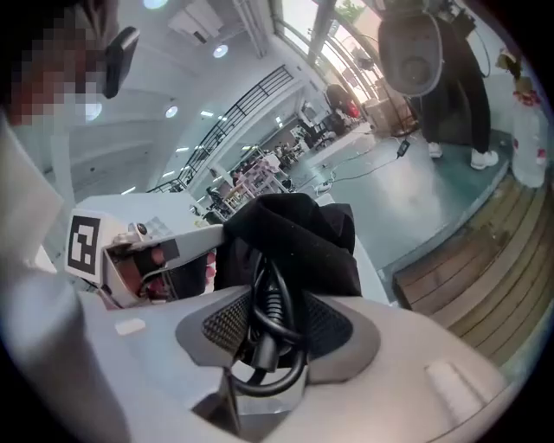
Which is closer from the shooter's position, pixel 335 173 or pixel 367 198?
pixel 367 198

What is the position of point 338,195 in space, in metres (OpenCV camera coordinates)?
(0.615, -0.256, 1.230)

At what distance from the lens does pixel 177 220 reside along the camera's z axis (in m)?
3.823

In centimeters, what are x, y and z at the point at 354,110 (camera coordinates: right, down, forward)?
(205.8, -294.5, 253.7)

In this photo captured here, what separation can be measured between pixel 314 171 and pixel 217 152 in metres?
5.101

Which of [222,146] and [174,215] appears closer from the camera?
[174,215]

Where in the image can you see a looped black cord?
(286,332)

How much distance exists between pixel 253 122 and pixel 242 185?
15.978 feet

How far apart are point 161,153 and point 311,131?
7418 mm

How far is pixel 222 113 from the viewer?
16.438ft

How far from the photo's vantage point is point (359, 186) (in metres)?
1.104

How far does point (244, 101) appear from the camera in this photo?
4361 mm

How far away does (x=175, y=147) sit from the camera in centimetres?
543.2

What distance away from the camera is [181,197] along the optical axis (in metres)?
4.556

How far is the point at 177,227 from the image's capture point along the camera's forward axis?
3.663 metres

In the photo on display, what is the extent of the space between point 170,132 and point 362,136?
770.7 centimetres

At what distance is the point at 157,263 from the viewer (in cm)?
9.7

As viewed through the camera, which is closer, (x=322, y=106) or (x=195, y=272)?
(x=195, y=272)
